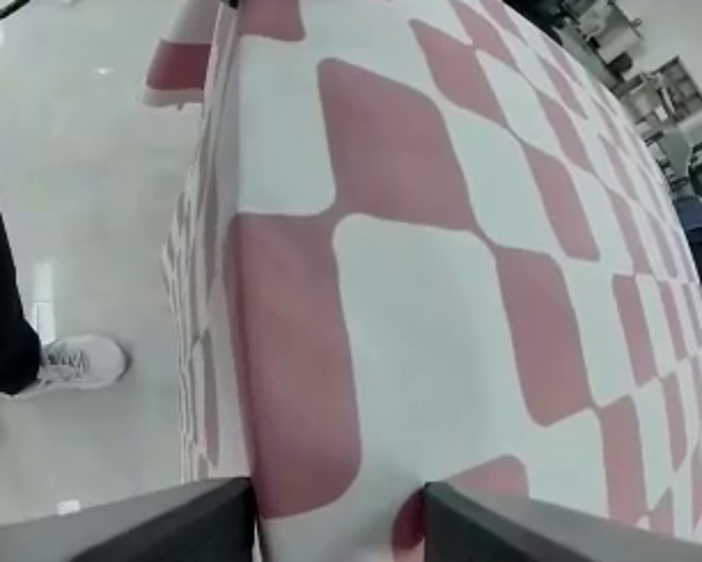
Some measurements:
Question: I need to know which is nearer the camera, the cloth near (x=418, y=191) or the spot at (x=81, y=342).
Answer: cloth near (x=418, y=191)

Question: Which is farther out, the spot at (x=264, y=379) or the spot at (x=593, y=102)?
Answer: spot at (x=593, y=102)

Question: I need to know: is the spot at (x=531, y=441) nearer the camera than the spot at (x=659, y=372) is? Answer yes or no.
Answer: Yes

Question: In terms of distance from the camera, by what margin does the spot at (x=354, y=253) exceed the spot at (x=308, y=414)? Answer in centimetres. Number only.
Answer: 2.3

